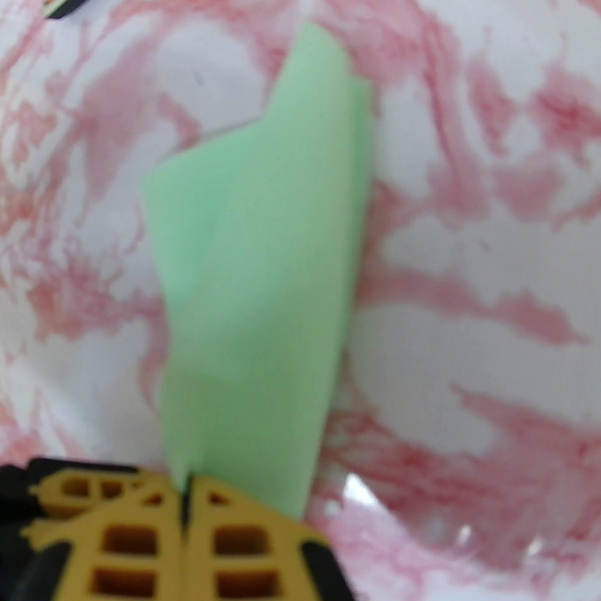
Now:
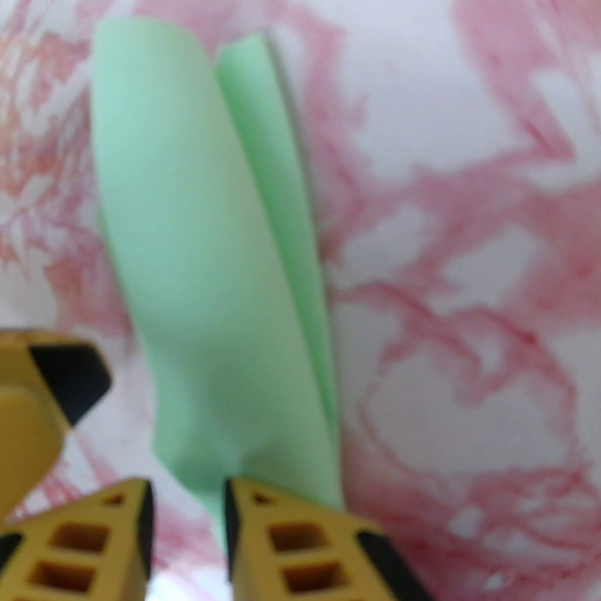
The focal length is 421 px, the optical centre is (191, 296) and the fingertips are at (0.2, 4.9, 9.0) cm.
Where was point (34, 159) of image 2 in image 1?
[17, 206]
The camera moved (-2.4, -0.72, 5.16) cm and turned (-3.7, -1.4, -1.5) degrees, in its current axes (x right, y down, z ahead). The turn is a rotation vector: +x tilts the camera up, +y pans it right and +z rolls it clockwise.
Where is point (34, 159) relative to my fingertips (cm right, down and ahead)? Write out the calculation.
Match in image 1: (17, 206)
Lens distortion: too large to triangulate
Estimated depth ≈ 18.1 cm
Right of the camera ≈ -7.5 cm
Down from the camera ≈ -6.5 cm
Offset = (right, down, depth) - fingertips = (-7.5, -6.5, 18.1) - (0.2, 4.9, 9.0) = (-7.7, -11.4, 9.1) cm
Would closing now pinch that exact spot? no
